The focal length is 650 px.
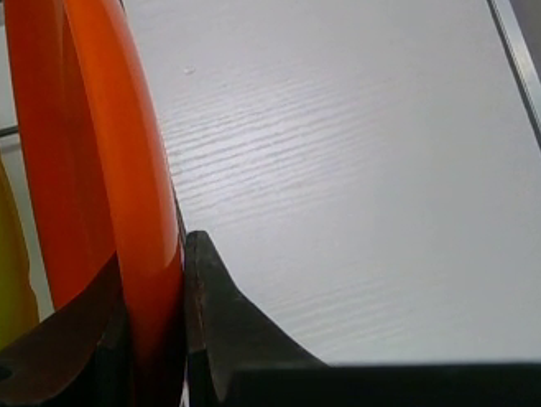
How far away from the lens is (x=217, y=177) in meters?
0.31

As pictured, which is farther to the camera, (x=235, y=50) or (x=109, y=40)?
(x=235, y=50)

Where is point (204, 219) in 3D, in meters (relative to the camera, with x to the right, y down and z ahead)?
(-0.031, 0.007, 0.303)

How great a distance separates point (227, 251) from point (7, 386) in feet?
0.79

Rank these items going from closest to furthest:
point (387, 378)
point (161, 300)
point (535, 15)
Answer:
1. point (387, 378)
2. point (161, 300)
3. point (535, 15)

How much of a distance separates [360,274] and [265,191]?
5.9cm

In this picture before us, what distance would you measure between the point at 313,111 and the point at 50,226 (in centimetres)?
15.5

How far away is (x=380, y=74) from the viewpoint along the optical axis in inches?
12.93

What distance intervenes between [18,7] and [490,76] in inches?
9.55

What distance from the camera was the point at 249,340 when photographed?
86 mm

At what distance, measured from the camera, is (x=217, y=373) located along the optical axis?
71mm

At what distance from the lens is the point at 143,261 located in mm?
106

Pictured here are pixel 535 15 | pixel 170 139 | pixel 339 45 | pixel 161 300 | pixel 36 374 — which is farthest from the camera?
pixel 535 15

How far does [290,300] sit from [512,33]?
0.600ft

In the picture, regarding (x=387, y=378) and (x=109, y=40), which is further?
(x=109, y=40)

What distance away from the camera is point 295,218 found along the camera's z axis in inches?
12.31

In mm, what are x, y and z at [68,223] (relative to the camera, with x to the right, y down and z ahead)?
(-64, 6, 201)

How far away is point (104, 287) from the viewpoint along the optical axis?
4.16 inches

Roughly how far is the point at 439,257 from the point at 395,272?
23 mm

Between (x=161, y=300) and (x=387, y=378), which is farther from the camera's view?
(x=161, y=300)

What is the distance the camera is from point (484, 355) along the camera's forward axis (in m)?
0.32

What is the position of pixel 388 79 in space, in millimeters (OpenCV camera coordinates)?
(58, -62, 329)

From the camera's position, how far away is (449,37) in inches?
13.29
